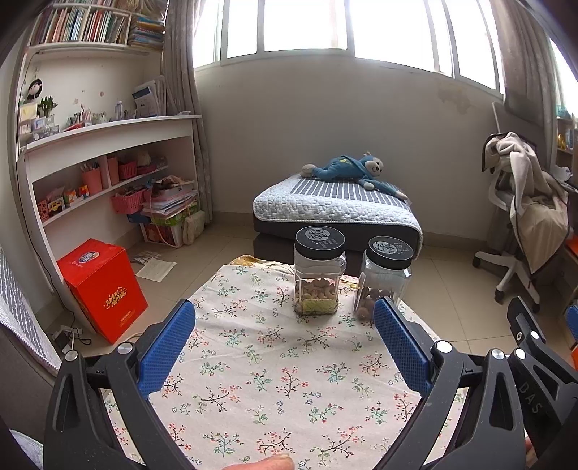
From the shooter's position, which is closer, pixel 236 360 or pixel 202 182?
pixel 236 360

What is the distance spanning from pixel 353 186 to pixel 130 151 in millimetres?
1216

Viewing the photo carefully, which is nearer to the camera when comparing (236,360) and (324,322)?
(236,360)

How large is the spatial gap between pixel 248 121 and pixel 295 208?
76.5cm

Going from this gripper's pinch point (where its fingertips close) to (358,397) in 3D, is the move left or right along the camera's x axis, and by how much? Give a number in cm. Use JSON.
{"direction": "right", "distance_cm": 11.8}

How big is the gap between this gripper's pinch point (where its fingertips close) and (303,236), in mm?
281

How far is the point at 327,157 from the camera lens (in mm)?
1143

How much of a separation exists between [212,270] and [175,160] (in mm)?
754

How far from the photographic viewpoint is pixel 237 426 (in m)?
0.235

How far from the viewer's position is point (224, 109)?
1133 mm

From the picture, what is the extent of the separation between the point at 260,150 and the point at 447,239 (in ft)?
4.212

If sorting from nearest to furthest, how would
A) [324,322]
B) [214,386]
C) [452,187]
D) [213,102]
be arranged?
1. [214,386]
2. [324,322]
3. [452,187]
4. [213,102]

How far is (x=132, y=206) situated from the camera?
103.0 cm

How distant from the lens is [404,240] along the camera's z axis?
2.014 ft

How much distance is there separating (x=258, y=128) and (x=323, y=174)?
1.748ft

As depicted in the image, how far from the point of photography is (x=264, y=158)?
122.9cm

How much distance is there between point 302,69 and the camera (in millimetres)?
941

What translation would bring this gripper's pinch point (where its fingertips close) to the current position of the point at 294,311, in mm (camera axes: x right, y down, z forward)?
(20, 117, 326)

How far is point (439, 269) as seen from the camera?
3.206ft

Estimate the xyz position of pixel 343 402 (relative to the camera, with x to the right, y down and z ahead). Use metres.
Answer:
(0.091, 0.253, 0.270)

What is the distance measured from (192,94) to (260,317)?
4.083ft

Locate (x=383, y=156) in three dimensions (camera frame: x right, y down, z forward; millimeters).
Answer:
(534, -447, 1064)

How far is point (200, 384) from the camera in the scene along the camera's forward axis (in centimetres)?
29.6

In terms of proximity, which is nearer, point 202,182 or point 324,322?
point 324,322

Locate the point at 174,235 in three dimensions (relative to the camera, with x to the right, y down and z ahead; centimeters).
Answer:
(-63.6, -2.1, 117.6)

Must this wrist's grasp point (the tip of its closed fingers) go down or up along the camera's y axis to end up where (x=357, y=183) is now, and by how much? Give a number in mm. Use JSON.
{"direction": "up", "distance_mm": 280}

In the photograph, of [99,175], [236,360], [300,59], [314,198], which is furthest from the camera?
[300,59]
